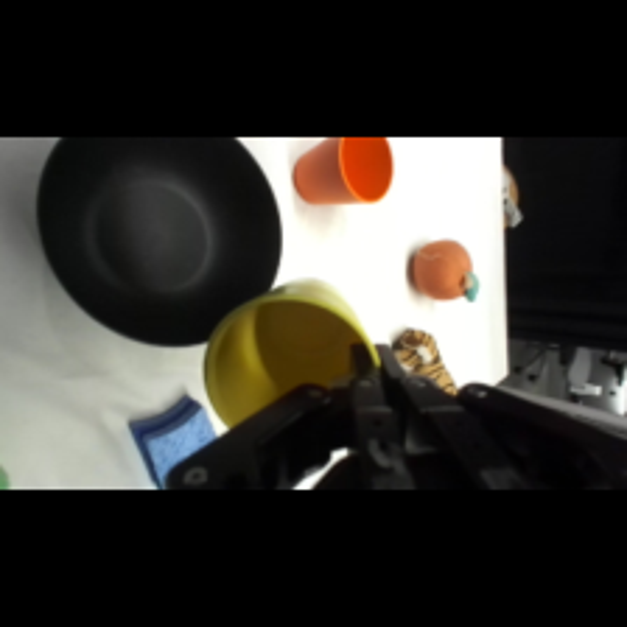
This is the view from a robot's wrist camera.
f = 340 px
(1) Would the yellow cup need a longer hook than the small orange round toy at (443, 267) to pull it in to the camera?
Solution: No.
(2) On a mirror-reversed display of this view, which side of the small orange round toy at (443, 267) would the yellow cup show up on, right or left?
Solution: Right.
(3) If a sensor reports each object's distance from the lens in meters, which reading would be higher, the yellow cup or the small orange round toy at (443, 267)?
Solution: The small orange round toy.
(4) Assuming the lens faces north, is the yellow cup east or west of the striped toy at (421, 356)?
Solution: West.
